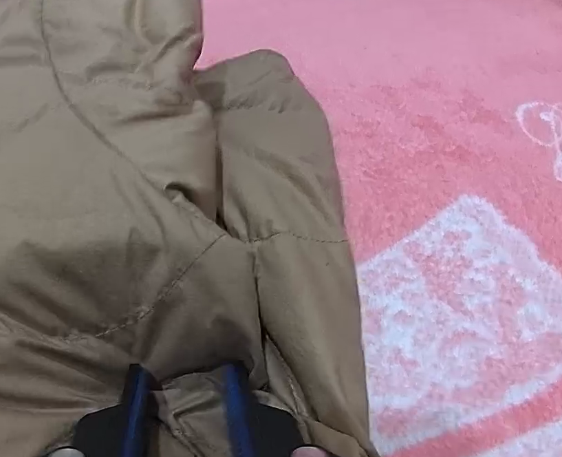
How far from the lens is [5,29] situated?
0.529ft

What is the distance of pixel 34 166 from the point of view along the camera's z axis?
0.114 metres

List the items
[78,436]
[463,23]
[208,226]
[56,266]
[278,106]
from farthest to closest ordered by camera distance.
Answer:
[463,23] → [278,106] → [208,226] → [56,266] → [78,436]

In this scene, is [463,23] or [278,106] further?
[463,23]

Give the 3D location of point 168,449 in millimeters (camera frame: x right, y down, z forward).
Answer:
(-27, 57, 97)

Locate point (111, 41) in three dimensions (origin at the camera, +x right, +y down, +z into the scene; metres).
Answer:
(-0.066, -0.080, 0.157)

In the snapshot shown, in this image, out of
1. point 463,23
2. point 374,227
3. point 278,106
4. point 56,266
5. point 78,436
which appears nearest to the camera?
point 78,436

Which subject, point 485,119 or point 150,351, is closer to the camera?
point 150,351

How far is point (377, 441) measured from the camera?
11.2 cm

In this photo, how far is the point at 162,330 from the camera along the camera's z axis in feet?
0.358

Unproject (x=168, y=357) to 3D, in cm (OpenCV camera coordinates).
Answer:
(-3.0, 3.5, 11.1)

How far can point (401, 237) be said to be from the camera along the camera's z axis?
16.6 cm

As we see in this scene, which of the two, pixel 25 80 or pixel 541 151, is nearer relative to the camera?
pixel 25 80

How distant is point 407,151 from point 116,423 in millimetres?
177

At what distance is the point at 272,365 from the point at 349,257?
46mm

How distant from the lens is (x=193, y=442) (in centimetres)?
10.0

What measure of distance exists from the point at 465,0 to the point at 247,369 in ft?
1.403

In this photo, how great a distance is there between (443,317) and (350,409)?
0.050 meters

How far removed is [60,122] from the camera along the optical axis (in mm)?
126

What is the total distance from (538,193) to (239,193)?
0.137 meters

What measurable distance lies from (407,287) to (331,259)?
0.032 m

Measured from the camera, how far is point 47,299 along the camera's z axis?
98mm

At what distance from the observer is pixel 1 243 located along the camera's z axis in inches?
3.80
